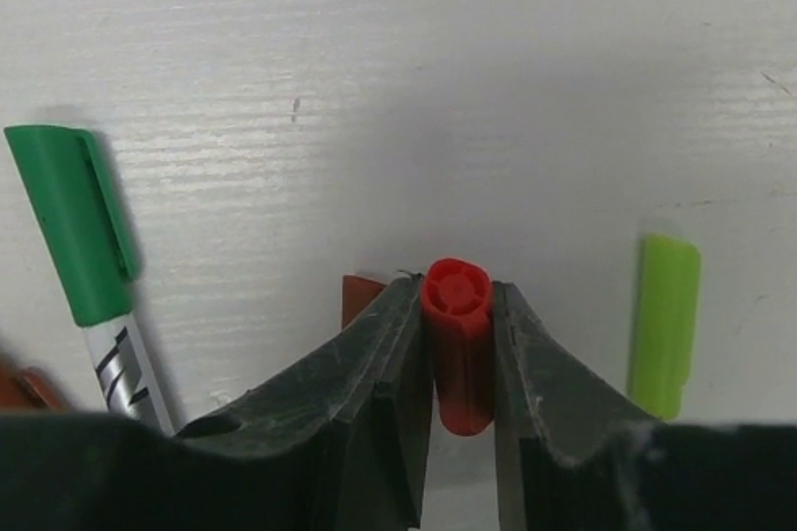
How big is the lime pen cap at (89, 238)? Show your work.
Physical size ≈ 3.9 cm
Edge pixels: (47, 126), (119, 315)
Apparent size = √((119 - 47)² + (315 - 126)²) = 202 px
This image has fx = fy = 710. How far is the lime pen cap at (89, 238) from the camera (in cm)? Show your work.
Distance from the camera = focal length · physical size / apparent size = 710 · 3.9 / 202 = 13.7 cm
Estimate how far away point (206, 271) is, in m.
0.152
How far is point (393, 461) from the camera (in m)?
0.100
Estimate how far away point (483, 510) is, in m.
0.165
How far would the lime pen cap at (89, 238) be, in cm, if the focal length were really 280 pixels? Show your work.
Distance from the camera = focal length · physical size / apparent size = 280 · 3.9 / 202 = 5.4 cm
